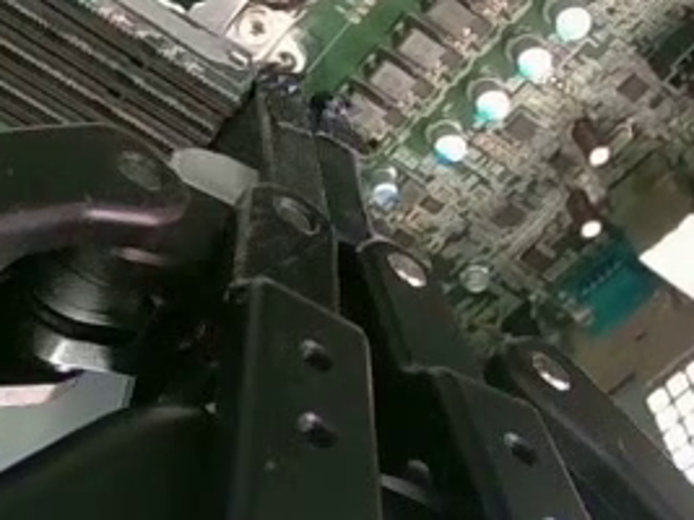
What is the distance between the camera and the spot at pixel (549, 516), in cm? Somewhere near 8.8 cm.
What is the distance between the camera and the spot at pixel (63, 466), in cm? Somewhere near 7.6 cm.
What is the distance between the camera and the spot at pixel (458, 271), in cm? Somewhere near 28.9 cm.
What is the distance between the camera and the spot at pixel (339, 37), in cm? Somewhere near 24.4 cm.
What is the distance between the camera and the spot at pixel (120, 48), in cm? Somewhere near 23.8 cm.
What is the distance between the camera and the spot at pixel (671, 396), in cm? Somewhere near 26.3 cm.
